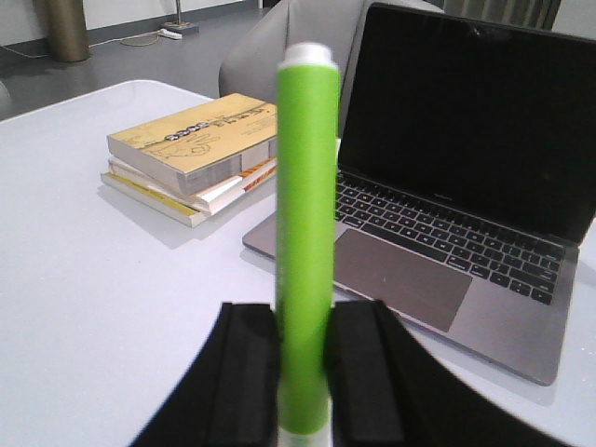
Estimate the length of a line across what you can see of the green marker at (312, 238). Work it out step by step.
True size ≈ 1.3 cm
Edge pixels: (278, 238), (334, 239)
Size in pixels = √((334 − 278)² + (239 − 238)²) = 56 px
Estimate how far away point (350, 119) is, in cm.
59.0
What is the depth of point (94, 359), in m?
0.361
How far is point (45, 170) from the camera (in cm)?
59.0
